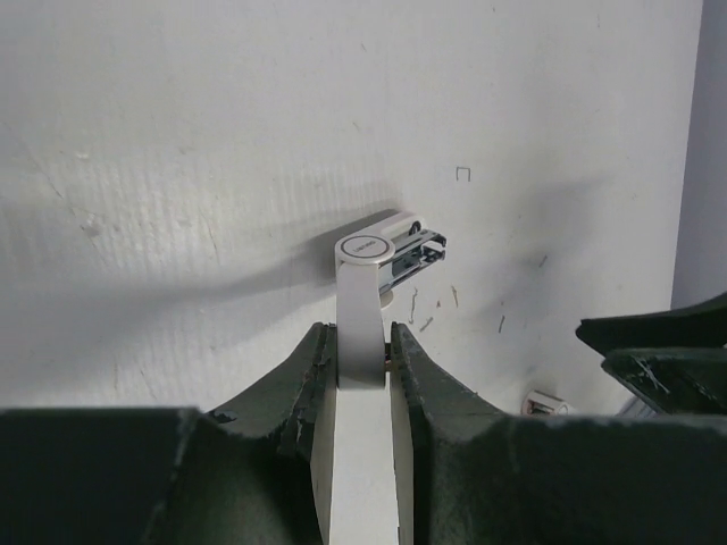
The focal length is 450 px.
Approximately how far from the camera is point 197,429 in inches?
1.57

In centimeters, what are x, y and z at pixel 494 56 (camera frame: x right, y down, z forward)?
(8.0, -13.5, 27.0)

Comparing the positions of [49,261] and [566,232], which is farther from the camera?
[566,232]

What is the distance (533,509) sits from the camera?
32 millimetres

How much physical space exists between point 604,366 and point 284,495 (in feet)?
0.75

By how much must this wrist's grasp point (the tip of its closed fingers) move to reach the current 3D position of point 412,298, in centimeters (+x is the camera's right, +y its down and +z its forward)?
(2.8, -0.6, 10.3)

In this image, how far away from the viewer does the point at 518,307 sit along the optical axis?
13.09 inches

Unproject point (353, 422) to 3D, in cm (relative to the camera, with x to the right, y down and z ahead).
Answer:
(-0.5, 7.7, 23.6)

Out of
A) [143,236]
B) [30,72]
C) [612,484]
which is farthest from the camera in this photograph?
[143,236]

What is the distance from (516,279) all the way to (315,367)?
0.839 feet

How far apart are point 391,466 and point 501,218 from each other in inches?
6.83

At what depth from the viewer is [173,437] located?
3.6cm

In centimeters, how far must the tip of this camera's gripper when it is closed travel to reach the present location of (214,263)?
6.6

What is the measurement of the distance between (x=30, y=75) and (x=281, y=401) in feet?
0.40

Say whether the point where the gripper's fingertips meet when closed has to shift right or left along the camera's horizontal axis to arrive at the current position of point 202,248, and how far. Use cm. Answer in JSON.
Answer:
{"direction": "left", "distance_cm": 6.1}

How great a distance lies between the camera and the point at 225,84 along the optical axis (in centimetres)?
16.5

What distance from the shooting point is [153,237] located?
6.14 inches

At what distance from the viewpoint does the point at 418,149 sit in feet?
0.78

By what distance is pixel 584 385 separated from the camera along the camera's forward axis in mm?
447

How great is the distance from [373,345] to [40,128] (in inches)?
4.64

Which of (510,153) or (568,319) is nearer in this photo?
(510,153)

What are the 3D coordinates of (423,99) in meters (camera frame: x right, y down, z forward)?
(0.031, -0.094, 0.235)

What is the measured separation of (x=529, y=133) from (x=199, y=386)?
26.7 cm

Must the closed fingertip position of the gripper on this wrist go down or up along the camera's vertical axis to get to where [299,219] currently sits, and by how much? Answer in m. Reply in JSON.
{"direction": "up", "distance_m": 0.043}

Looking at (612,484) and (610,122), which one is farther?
(610,122)

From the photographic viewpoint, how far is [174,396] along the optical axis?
6.65 inches

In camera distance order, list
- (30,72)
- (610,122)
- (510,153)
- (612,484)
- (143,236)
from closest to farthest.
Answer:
(612,484) → (30,72) → (143,236) → (510,153) → (610,122)
